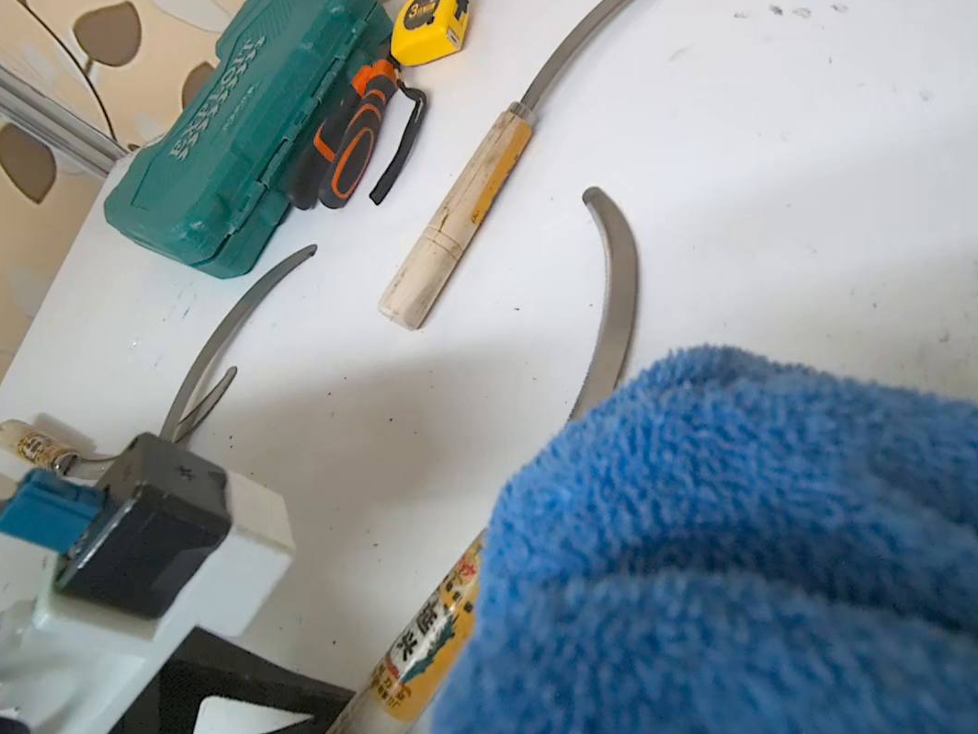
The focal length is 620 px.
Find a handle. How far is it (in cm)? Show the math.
Position in the image: (445, 238)
Edge pixels: (395, 321), (522, 115)
Apparent size = √((522 - 395)² + (321 - 115)²) = 242 px
Real size ≈ 13.1 cm
Distance = focal length · real size / apparent size = 620 · 13.1 / 242 = 33.6 cm
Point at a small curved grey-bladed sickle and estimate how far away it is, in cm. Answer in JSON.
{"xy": [616, 235], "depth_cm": 29.8}
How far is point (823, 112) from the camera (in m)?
0.270
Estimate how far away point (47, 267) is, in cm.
74.1
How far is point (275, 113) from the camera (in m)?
0.458
